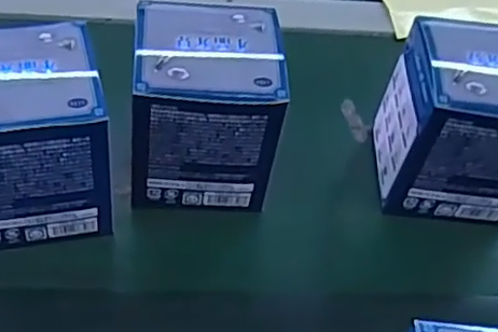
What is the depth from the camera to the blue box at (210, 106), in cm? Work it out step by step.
Edges: (211, 4), (211, 209)
Physical size across the view ≈ 12.1 cm
Size in the image = 209 − 4 = 205 px
Focal length ≈ 660 px
Distance = focal length × physical size / size in the image = 660 × 12.1 / 205 = 39.0 cm
